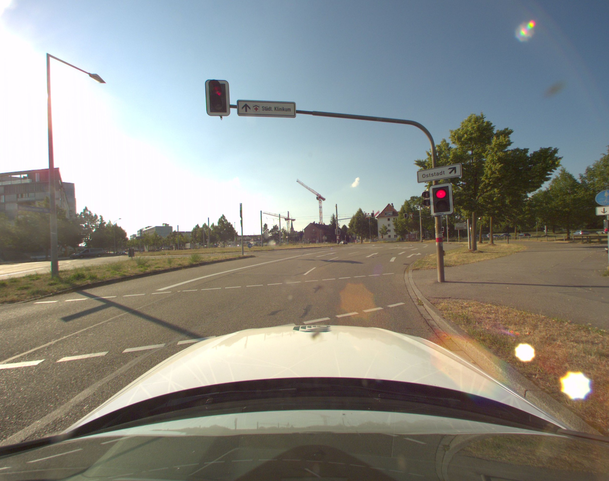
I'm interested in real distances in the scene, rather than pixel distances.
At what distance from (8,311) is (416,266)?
537 inches

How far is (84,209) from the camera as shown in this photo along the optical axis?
57.0 metres

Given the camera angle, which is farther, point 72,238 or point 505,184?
point 72,238

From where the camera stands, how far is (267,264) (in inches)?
593

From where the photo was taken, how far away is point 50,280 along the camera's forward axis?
329 inches

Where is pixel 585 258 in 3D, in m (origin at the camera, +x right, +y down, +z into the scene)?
(12.54, 0.86, 10.34)

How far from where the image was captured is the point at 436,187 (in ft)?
52.7

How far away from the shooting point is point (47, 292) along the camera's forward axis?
7.12 m

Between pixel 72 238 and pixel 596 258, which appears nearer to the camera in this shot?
pixel 596 258

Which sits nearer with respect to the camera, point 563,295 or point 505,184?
point 563,295

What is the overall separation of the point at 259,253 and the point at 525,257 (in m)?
23.3

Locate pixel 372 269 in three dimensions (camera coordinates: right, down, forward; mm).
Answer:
(3109, 1479, 11102)

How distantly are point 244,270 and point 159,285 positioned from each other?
4.39 metres

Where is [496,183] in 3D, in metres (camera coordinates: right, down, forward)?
(12.89, -3.79, 15.63)

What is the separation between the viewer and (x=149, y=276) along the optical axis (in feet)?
35.4

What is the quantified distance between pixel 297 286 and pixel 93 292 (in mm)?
6570

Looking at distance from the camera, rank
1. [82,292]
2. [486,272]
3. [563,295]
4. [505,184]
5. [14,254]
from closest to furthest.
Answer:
[563,295] < [82,292] < [486,272] < [505,184] < [14,254]

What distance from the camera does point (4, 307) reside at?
5.84 m

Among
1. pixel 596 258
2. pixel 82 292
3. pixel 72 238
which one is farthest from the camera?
pixel 72 238

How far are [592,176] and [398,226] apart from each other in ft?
151

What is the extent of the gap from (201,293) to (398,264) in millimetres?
10362

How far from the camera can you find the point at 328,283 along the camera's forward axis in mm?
7812

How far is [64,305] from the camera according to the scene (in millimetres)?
5768
